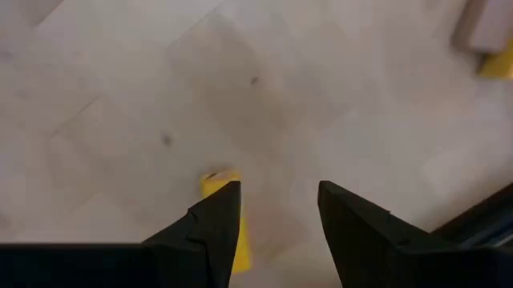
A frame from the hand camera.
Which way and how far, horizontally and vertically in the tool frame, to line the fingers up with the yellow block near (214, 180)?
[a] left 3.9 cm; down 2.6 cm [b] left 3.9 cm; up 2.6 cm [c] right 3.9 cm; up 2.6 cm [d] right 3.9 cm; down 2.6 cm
a
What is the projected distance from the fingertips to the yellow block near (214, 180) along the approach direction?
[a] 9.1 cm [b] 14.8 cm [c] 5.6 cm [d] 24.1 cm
c
